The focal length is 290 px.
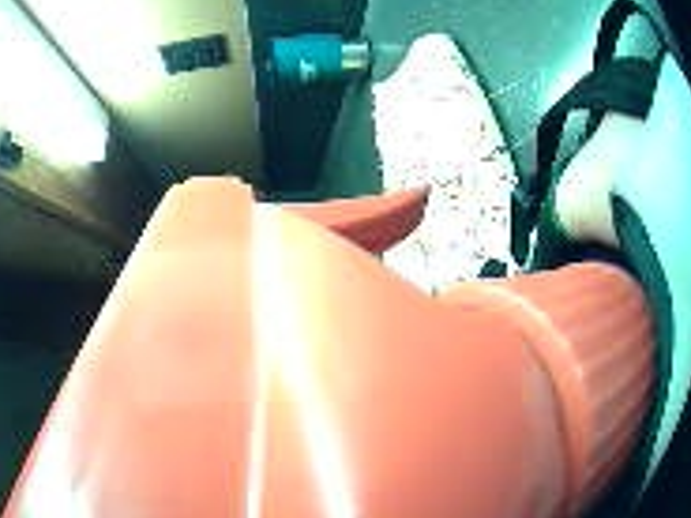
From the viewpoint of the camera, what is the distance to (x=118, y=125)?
52.3 cm

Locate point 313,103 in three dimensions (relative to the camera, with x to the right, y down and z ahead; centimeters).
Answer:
(-5.3, -36.7, 64.7)

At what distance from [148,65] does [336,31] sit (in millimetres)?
372

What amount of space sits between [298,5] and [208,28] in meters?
0.165

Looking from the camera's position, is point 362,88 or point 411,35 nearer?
point 411,35

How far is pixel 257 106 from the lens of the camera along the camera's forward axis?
62.5cm

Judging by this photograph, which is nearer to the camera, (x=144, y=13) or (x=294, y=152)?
(x=144, y=13)

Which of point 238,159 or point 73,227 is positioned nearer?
point 73,227

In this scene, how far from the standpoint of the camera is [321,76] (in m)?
0.466

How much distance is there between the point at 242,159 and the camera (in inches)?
33.23

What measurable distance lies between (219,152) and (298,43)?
46.6 centimetres

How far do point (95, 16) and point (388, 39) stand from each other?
1.593 ft

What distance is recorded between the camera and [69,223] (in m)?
0.305

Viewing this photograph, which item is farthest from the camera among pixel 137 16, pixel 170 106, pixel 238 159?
pixel 238 159

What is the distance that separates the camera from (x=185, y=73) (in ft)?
1.499

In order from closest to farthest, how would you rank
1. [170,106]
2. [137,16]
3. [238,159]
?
[137,16], [170,106], [238,159]

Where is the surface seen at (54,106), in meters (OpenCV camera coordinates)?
(-0.474, -0.273, 0.283)

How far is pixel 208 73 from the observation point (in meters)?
0.478

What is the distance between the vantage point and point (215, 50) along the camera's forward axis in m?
0.431

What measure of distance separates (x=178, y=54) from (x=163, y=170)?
1.599 feet

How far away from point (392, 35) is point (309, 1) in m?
0.147

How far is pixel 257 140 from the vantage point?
2.503ft

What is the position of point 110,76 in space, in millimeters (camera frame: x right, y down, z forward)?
(-437, -382, 383)
